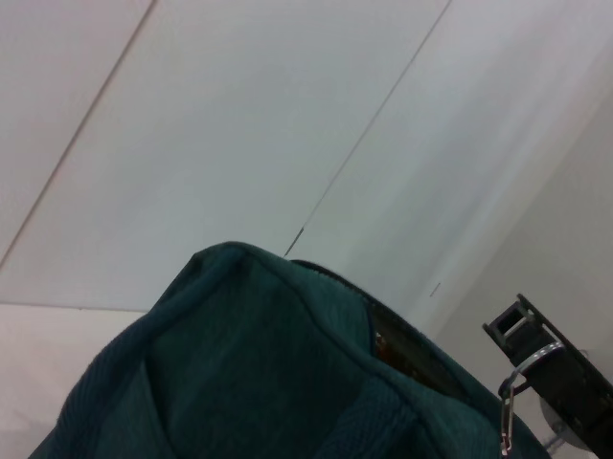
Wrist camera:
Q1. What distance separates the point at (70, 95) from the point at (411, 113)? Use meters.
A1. 0.52 m.

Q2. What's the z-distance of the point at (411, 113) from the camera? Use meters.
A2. 0.81 m.

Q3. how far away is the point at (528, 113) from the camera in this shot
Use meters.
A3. 1.23 m.

